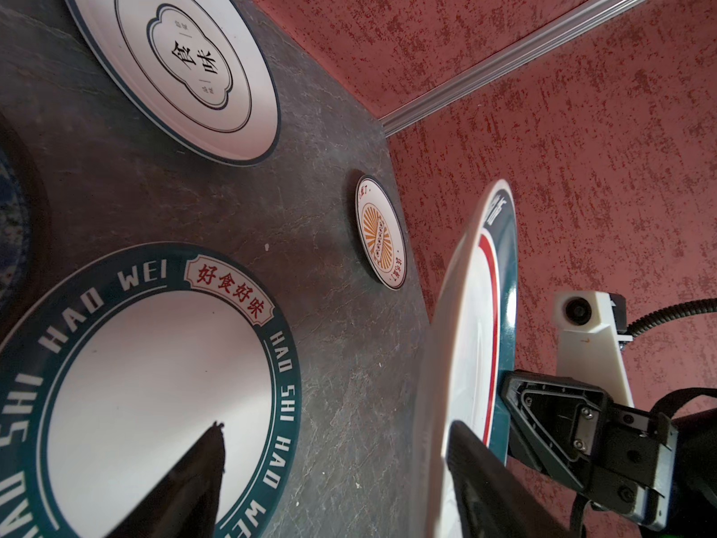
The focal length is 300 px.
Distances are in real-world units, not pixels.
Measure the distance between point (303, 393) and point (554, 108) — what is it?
2.250 ft

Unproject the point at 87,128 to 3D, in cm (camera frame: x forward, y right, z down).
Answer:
(16.6, -16.0, -7.7)

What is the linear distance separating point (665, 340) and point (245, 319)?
708 mm

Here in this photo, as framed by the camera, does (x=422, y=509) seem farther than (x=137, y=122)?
No

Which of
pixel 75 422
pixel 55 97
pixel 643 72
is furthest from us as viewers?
pixel 643 72

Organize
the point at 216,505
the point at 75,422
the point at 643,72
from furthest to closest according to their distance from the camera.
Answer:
the point at 643,72
the point at 75,422
the point at 216,505

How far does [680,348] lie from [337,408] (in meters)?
0.619

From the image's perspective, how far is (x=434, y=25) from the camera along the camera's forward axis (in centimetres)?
51.3

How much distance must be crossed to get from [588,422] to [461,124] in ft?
2.065

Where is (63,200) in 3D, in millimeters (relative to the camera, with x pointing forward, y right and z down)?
(148, -156, -34)

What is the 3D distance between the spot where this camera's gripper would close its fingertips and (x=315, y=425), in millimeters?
209

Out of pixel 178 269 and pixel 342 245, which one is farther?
pixel 342 245

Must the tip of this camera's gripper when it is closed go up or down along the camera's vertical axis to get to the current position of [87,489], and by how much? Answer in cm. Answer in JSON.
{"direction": "down", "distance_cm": 4.3}

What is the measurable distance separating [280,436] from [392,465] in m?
0.223

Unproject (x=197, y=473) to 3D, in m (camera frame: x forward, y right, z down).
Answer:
(0.074, -0.041, 0.048)

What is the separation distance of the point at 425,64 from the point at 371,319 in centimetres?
49.1

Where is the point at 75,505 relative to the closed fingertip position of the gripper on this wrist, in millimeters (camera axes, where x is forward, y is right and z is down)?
(30, -116, 47)

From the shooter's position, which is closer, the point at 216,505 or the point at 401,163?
the point at 216,505

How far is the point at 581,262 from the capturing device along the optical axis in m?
0.614

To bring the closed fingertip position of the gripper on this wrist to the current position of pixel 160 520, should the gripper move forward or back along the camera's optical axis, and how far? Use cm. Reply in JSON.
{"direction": "back", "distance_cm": 3.5}

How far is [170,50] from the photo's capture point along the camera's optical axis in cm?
22.2

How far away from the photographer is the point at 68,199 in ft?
0.494

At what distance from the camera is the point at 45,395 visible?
121mm

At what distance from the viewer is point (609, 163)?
0.590 metres

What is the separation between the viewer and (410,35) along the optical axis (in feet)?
1.695

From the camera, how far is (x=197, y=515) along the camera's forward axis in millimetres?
76

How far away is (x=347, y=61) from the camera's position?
53.0cm
